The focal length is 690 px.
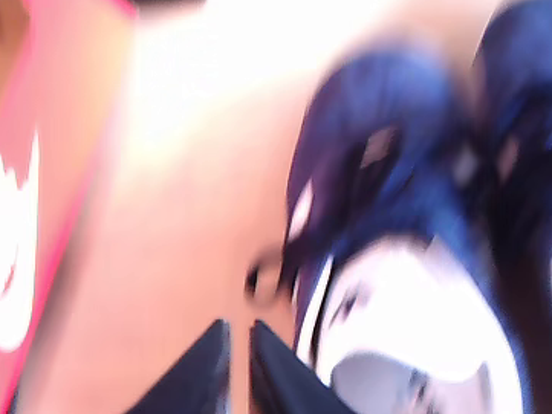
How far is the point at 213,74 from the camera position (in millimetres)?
446

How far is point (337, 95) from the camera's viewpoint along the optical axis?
345mm

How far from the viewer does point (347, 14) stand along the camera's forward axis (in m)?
0.425

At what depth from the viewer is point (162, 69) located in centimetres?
46.4

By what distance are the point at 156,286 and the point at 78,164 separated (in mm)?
88

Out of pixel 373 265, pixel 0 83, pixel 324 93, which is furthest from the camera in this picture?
pixel 0 83

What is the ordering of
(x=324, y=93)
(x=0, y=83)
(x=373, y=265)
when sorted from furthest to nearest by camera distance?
(x=0, y=83) → (x=324, y=93) → (x=373, y=265)

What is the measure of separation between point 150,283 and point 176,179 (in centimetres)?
6.7

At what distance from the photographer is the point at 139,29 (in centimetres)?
49.0

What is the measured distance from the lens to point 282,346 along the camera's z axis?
0.390ft

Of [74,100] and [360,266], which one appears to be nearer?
[360,266]

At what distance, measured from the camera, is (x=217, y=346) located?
0.116 m

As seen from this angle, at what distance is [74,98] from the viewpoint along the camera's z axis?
0.394m

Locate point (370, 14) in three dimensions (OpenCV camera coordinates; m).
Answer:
(0.056, -0.115, 0.418)

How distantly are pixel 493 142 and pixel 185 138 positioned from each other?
0.199 metres

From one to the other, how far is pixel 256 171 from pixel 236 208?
25mm

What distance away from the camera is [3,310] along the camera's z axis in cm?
36.6

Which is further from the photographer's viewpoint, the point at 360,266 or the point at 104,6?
the point at 104,6

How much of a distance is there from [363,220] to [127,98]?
0.807ft

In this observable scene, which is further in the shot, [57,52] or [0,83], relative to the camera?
[0,83]

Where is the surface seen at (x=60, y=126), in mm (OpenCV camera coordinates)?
(-123, -46, 388)

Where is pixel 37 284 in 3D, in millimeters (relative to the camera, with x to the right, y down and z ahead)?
(-136, 45, 390)

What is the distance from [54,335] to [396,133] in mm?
237
